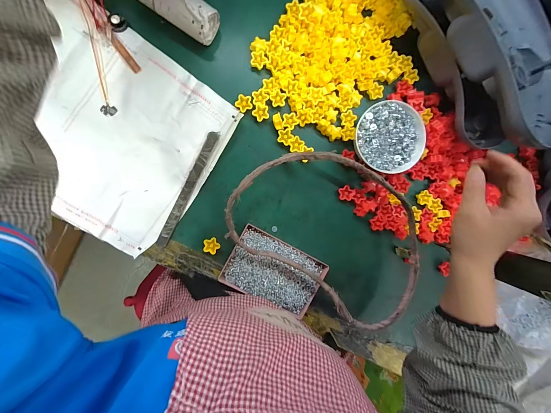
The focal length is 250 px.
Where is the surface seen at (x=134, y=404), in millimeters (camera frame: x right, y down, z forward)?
(-92, 129, 163)

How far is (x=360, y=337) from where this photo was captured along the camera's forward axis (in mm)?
466

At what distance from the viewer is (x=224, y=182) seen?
0.42 metres

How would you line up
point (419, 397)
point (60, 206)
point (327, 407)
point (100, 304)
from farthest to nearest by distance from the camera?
1. point (100, 304)
2. point (60, 206)
3. point (419, 397)
4. point (327, 407)

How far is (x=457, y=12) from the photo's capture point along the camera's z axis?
1.115 ft

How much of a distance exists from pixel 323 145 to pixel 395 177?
13.5 cm

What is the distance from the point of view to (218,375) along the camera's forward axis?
0.20 metres

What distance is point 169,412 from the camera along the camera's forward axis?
0.17 meters

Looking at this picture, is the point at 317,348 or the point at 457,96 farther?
the point at 457,96

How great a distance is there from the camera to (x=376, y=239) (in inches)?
17.87

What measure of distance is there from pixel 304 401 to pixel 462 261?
23.0 centimetres

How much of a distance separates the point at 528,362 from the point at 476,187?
438 millimetres

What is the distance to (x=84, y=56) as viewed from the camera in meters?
0.37

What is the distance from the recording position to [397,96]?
42.6cm

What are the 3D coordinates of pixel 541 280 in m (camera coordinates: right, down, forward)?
(0.291, 0.081, 0.274)

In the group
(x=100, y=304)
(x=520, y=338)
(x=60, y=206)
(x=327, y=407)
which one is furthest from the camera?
(x=100, y=304)

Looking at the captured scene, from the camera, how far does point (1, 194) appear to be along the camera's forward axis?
0.18m

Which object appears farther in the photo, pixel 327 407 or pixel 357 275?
pixel 357 275

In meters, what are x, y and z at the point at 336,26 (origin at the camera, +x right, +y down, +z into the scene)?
(0.096, -0.283, 0.395)

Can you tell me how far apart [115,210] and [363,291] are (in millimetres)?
443

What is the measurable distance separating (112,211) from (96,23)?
0.28 m

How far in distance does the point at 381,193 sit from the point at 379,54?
22.8 centimetres

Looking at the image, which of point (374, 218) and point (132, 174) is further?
point (374, 218)
